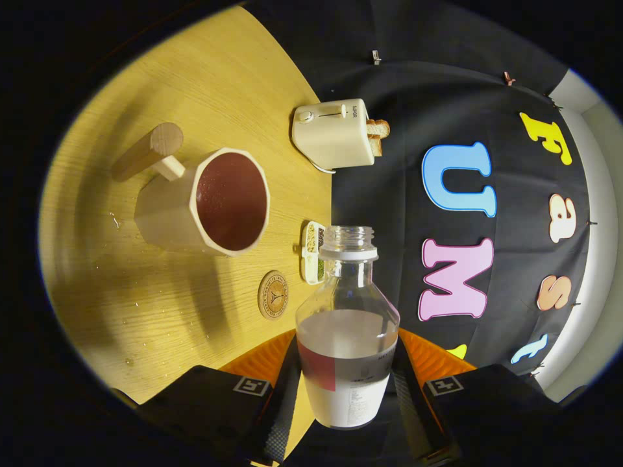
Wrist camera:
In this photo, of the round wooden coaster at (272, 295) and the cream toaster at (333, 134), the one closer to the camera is the round wooden coaster.
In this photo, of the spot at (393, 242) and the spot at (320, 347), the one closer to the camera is the spot at (320, 347).
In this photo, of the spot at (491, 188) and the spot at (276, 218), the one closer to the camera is the spot at (276, 218).
